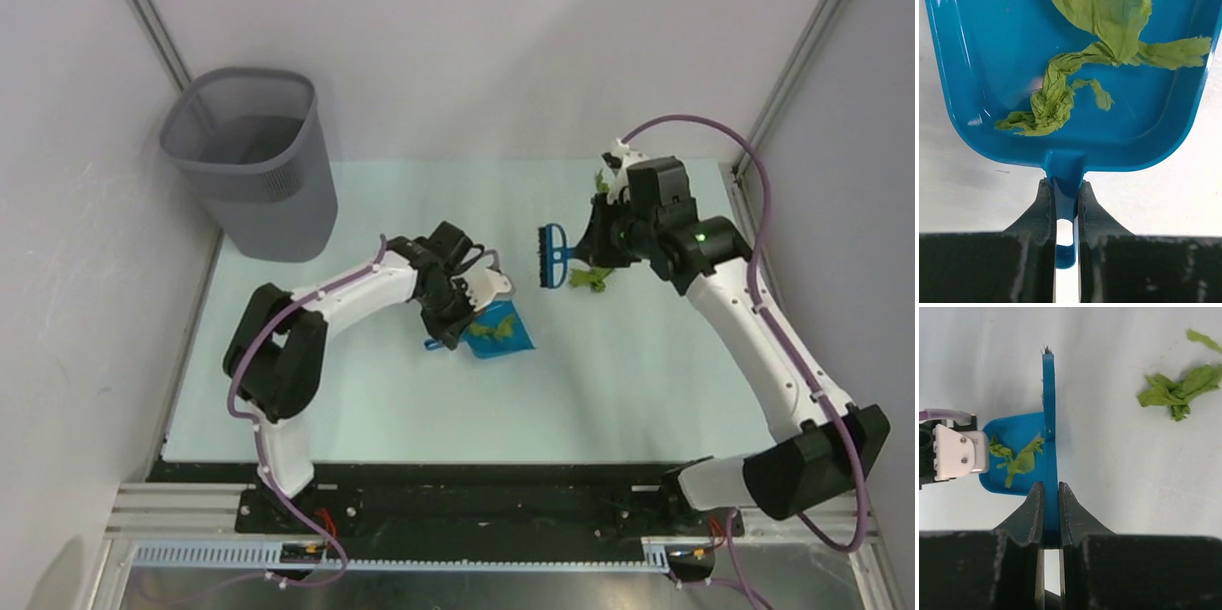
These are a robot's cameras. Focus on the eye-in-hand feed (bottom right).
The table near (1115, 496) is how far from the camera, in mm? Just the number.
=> 387
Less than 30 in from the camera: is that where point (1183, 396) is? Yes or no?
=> Yes
